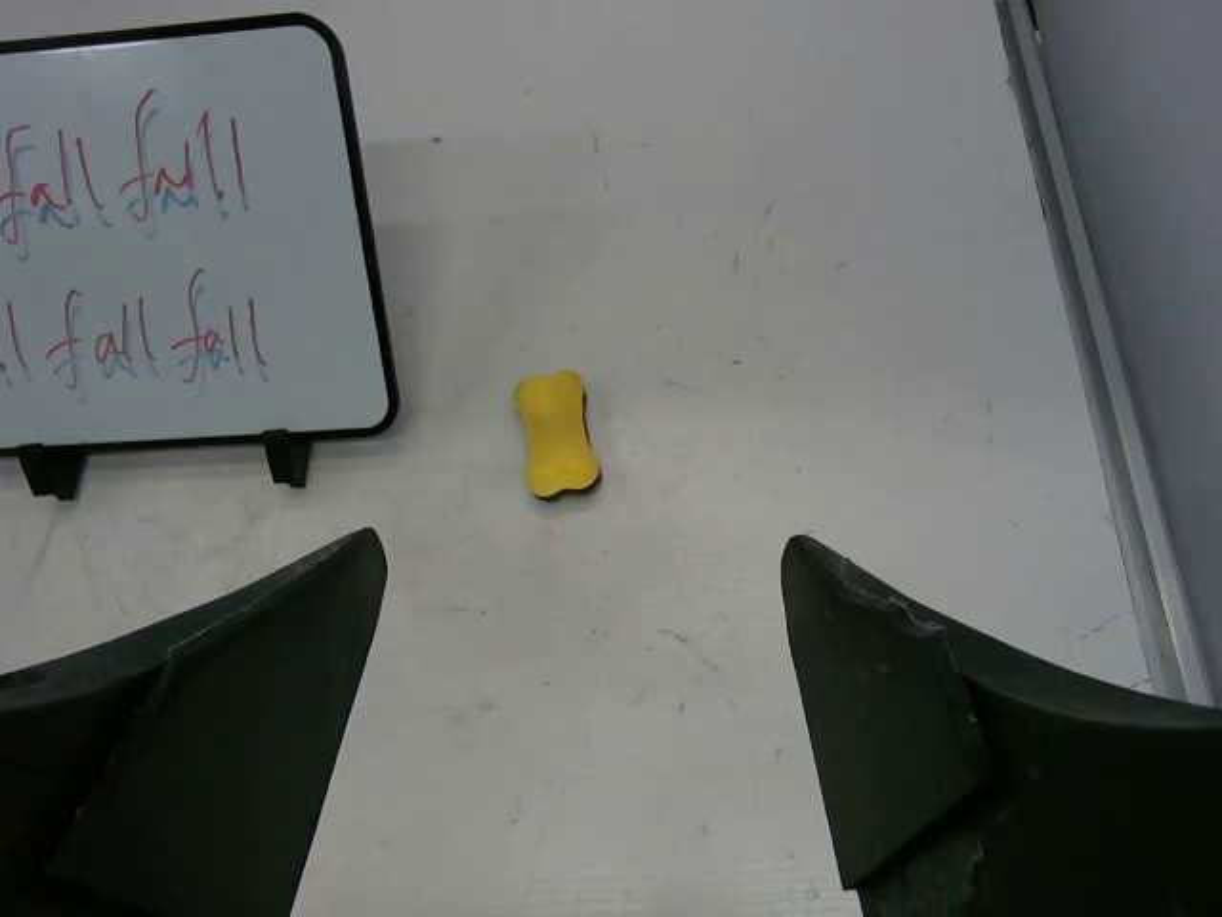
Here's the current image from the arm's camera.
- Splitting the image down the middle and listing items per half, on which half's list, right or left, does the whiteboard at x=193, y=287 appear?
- left
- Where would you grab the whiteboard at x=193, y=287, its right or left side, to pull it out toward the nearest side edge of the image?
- left
